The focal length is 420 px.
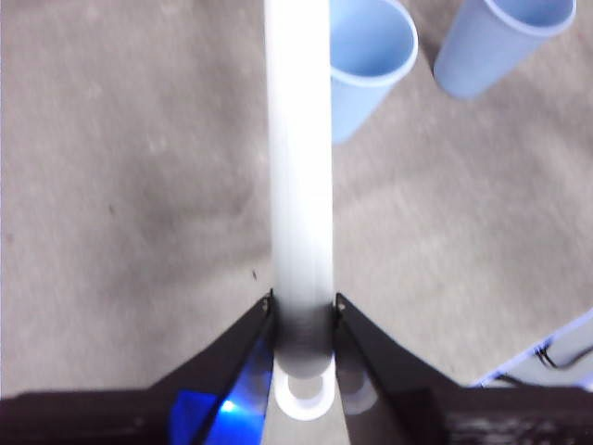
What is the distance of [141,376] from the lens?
0.298m

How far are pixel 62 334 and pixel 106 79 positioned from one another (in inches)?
8.43

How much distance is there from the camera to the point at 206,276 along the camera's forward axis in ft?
1.067

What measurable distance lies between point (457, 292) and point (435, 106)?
0.598 feet

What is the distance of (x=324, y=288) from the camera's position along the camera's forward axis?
0.119 m

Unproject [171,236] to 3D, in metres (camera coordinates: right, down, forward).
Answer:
(-0.103, 0.011, 0.331)

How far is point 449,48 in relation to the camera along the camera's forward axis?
381 mm

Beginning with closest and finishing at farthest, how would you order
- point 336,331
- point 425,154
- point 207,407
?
1. point 207,407
2. point 336,331
3. point 425,154

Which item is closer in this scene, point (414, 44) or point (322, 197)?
point (322, 197)

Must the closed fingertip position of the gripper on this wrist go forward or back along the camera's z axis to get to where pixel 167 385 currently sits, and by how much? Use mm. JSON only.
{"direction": "back", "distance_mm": 53}

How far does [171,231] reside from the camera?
0.333 meters

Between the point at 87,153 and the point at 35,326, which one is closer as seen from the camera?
the point at 35,326

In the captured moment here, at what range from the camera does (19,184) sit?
32.7cm

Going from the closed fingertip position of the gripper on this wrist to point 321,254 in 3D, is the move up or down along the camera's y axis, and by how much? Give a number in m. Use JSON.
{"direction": "up", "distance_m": 0.018}

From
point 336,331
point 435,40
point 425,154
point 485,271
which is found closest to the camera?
point 336,331

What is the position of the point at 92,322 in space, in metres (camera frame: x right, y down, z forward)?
(-0.152, 0.071, 0.304)

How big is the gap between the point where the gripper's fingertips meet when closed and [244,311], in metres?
0.199

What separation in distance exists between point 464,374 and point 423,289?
0.071 meters

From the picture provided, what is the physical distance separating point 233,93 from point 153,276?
177mm

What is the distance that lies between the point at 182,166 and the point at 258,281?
0.381 ft

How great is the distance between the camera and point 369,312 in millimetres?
337

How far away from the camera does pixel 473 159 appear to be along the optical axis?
0.399 metres

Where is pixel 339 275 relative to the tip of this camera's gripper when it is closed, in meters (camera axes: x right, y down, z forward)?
(0.030, 0.016, 0.211)

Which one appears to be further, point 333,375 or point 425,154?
point 425,154

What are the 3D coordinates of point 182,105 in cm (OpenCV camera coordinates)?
(-10.6, -10.3, 36.9)

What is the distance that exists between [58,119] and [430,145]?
1.066 ft

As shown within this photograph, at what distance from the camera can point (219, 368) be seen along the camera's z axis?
86 millimetres
